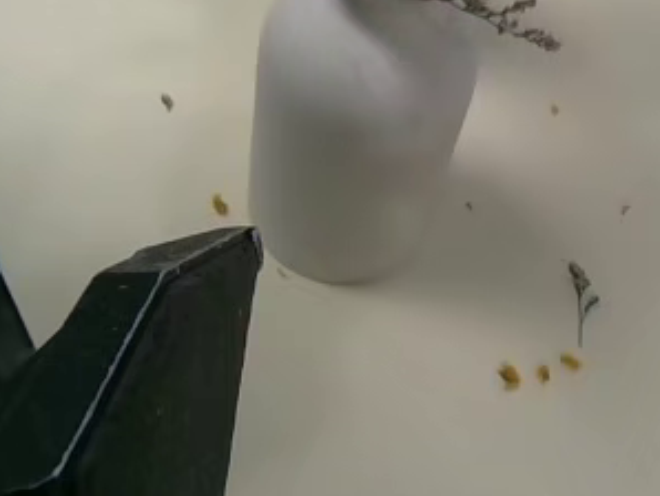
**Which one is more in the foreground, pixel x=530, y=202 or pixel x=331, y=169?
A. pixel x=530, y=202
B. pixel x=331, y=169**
B. pixel x=331, y=169

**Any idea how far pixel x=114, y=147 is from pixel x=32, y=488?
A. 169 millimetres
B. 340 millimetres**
B. 340 millimetres

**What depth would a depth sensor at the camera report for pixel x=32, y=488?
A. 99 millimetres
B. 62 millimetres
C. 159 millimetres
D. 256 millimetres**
B. 62 millimetres

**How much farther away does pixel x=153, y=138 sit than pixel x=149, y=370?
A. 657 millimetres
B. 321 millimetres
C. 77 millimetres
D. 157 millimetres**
B. 321 millimetres

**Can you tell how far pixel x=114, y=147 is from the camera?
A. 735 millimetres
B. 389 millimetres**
B. 389 millimetres

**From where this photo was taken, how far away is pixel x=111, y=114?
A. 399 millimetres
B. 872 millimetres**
A. 399 millimetres

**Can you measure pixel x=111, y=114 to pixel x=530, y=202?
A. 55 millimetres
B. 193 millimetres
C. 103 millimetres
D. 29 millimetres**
B. 193 millimetres

